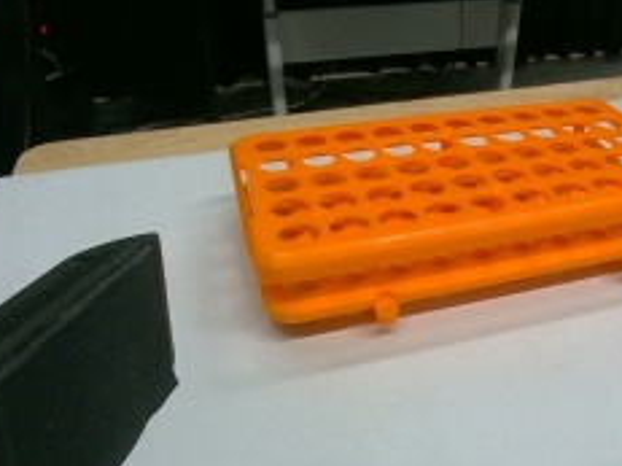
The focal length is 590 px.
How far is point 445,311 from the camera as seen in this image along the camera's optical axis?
0.280 meters

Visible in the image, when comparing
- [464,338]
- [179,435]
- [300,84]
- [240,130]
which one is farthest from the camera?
[300,84]

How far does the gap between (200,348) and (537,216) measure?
0.541ft

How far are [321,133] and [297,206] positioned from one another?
0.075 meters

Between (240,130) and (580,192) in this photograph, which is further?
(240,130)

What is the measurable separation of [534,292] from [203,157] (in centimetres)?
25.2

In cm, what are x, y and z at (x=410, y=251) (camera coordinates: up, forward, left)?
(-0.8, 25.4, -4.4)

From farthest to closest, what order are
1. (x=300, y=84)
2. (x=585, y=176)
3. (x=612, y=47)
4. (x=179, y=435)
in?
(x=612, y=47) → (x=300, y=84) → (x=585, y=176) → (x=179, y=435)

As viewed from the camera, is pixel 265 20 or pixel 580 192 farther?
pixel 265 20

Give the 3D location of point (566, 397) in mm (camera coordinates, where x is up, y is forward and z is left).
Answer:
(-69, 230, -106)

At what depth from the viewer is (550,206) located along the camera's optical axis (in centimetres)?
26.4

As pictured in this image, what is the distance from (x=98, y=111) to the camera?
6.802 feet

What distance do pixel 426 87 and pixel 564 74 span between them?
0.593m

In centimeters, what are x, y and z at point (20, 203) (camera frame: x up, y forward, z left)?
(1.8, 38.9, 17.6)

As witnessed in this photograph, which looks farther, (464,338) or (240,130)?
(240,130)

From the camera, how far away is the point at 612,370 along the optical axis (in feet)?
0.786

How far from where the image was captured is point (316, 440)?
226mm

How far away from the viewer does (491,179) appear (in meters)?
0.288

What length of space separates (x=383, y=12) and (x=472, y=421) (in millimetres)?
1672

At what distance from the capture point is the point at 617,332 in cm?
25.7

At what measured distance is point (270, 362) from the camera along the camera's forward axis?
0.262 meters

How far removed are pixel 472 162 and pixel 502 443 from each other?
148 mm

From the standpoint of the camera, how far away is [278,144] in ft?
1.102
